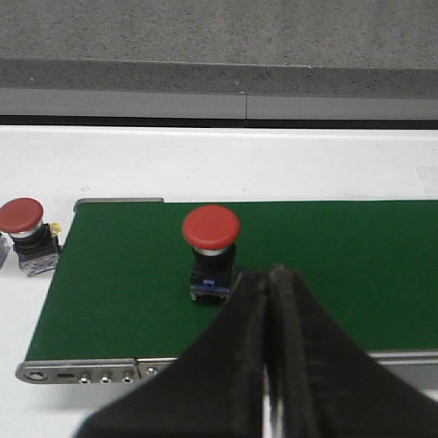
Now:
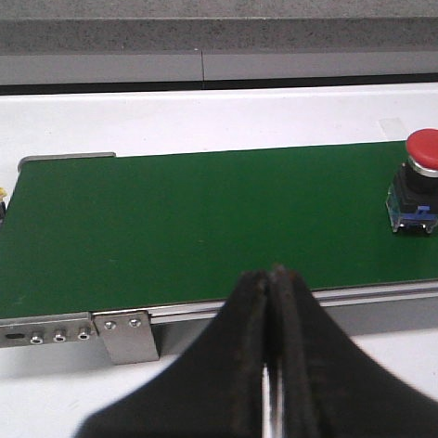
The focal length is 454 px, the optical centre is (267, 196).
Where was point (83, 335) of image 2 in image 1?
[127, 379]
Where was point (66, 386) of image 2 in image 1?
hidden
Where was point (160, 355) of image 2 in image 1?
hidden
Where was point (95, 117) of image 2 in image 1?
[143, 151]
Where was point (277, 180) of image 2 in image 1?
[315, 234]
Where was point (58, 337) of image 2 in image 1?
[105, 379]
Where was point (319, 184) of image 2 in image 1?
[355, 241]
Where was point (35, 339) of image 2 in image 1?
[84, 380]
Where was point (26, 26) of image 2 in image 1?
[86, 66]
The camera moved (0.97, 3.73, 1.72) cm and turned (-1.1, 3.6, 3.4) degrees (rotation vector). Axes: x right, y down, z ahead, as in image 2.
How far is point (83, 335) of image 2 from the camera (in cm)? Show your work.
In image 1: (127, 379)
Lens distortion: small
Without the rotation = (127, 379) rotated by (1.1, -3.6, -3.4) degrees = (107, 382)
Disparity in y = 382 - 335 = 47 px
Pixels from centre = 382 - 196 = 186 px
Depth = (focal length * move down - pixels from centre * move ahead) / disparity = (454 * 3.73 - 186 * 1.72) / 47 = (1693.42 - 319.92) / 47 = 1373.5 / 47 = 29.2 cm
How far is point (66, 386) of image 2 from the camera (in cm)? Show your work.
In image 1: hidden, so can't triangulate
Depth by eye ~ 32.5 cm
